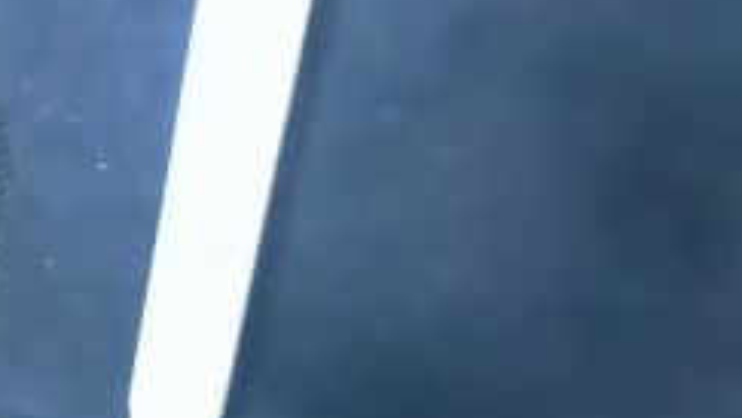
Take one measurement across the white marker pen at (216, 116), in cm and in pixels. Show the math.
Physical size: about 1.8 cm
Edge pixels: (179, 109), (284, 129)
Apparent size = sqrt((284 - 179)^2 + (129 - 109)^2) = 107 px
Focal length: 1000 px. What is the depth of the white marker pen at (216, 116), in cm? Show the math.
Depth = focal length * physical size / apparent size = 1000 * 1.8 / 107 = 16.8 cm
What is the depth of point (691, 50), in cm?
16.1
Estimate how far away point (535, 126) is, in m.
0.17
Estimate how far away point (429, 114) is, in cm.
16.8
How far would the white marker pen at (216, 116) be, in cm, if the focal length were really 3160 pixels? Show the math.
Depth = focal length * physical size / apparent size = 3160 * 1.8 / 107 = 53.2 cm
